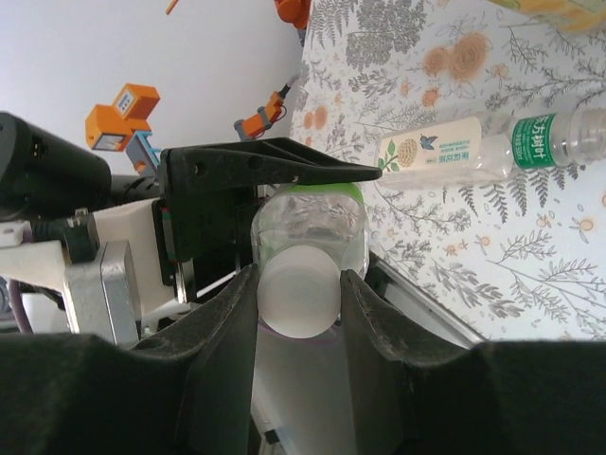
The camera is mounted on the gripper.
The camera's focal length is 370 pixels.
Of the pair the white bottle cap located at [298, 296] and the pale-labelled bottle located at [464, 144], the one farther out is the pale-labelled bottle.
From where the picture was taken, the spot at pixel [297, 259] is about 0.140 m away.
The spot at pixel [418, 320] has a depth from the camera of 0.448 m.
